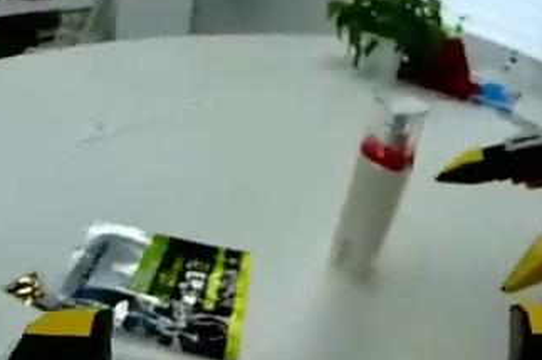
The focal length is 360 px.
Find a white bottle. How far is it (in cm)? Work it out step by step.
Pixel: (383, 159)
Edges: (350, 177), (402, 192)
Apparent span = sqrt((402 - 350)^2 + (192 - 177)^2) = 54 px
Real span: about 4.3 cm
Depth = focal length * real span / apparent span = 360 * 4.3 / 54 = 28.7 cm
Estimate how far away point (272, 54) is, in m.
1.107
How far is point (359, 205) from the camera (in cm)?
28.4
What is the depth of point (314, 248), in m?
0.347
